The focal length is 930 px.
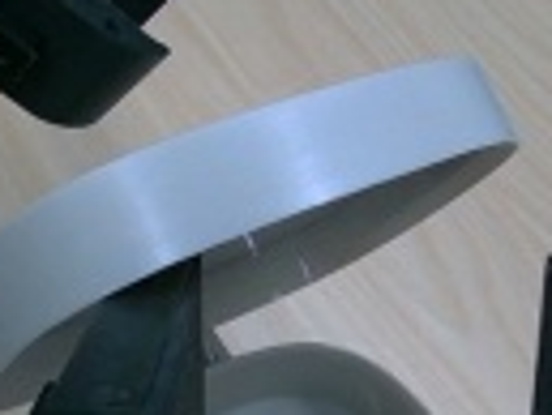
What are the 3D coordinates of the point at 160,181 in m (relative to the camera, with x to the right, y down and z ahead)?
(-0.011, -0.002, 0.093)

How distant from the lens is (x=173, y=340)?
3.27 inches

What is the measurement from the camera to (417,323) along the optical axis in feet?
1.01

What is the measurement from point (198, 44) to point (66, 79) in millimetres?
230

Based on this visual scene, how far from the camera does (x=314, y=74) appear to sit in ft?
1.25

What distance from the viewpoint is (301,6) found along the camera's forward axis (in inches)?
16.15

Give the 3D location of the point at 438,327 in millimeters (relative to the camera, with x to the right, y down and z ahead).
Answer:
(54, 40, 309)

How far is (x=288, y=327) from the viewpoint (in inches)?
11.68

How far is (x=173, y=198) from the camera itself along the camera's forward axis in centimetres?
9.3

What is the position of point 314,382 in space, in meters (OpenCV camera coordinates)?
(0.007, 0.033, 0.173)

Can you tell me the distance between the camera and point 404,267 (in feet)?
1.06

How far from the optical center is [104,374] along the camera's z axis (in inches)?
3.02

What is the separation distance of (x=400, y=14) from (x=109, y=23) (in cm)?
28.5

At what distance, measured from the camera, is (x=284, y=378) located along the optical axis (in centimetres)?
17.2
